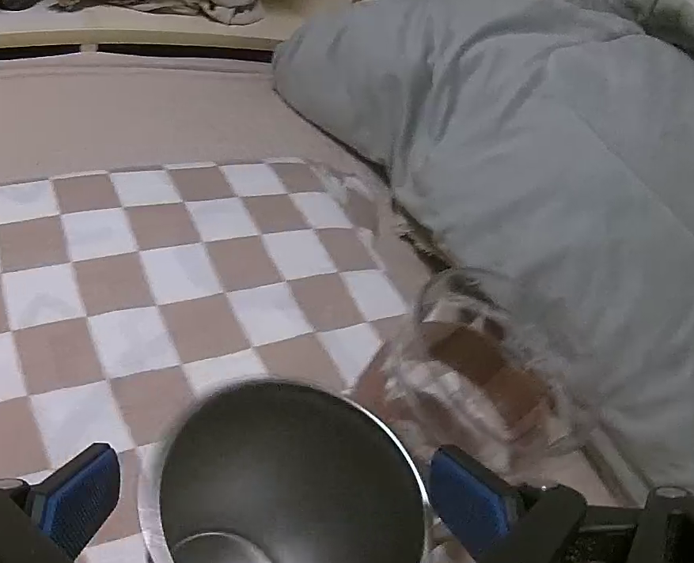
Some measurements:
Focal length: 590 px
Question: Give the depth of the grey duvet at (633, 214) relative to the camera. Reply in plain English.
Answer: Approximately 45.8 centimetres.

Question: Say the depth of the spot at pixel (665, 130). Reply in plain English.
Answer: 49.6 centimetres from the camera.

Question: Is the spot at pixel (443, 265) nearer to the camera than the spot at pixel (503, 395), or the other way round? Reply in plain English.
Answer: Pretty sure it's the spot at pixel (503, 395).

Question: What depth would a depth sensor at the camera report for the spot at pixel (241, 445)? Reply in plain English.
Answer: The camera is 17.7 centimetres from the spot at pixel (241, 445).

